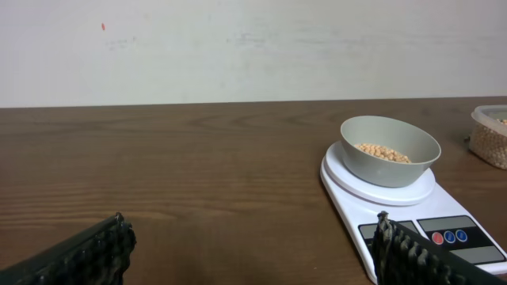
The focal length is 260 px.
**Question:** Along the approach vector, what's the offset from the TCP to the scale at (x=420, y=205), in m? Answer in a sentence.
**Answer:** Counting only the direction the gripper points, the scale is ahead of the jaw tips by 0.175 meters.

**Question:** How far am I from the bowl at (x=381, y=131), measured at the fingertips, in m? Tell me briefly.
**Answer:** The bowl sits 0.341 meters from the gripper's fingertips.

**Question:** Is the scale right of the gripper or left of it? Tell me briefly.
**Answer:** Measured against the claw, the scale lies right.

